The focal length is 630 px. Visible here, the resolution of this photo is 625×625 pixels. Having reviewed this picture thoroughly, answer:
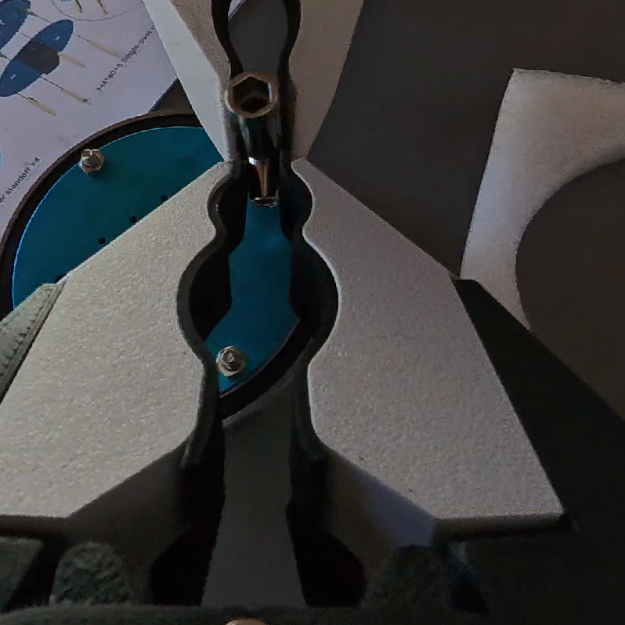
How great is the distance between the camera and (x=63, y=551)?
0.215 feet

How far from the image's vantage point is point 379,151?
19.4 cm

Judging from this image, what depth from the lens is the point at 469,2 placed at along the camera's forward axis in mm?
207

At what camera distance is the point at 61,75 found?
0.213 metres

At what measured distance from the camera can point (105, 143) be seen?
0.182m

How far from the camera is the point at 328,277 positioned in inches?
3.87
